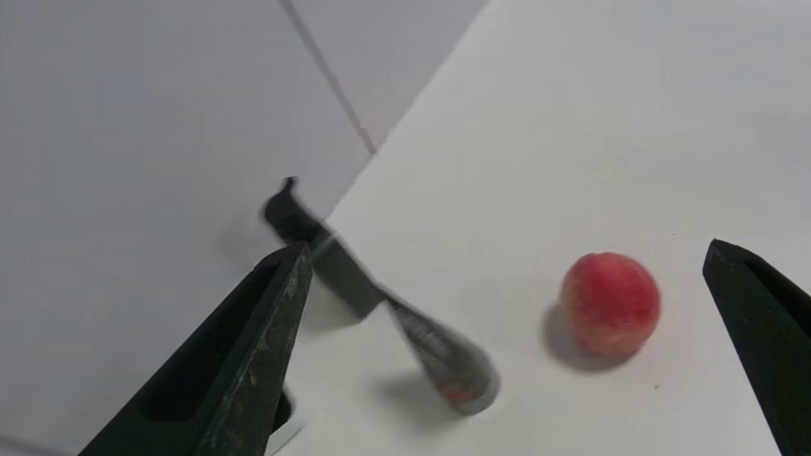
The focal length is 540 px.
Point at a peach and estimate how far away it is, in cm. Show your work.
Position in the image: (609, 302)
Opposite edges: (599, 357), (620, 253)
Size in pixels = √((620 − 599)² + (357 − 253)²) = 106 px
Actual size ≈ 7.8 cm
Distance = focal length × actual size ÷ size in pixels = 540 × 7.8 ÷ 106 = 39.7 cm
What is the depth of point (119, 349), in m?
0.462
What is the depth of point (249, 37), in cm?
47.2
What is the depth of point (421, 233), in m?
0.551
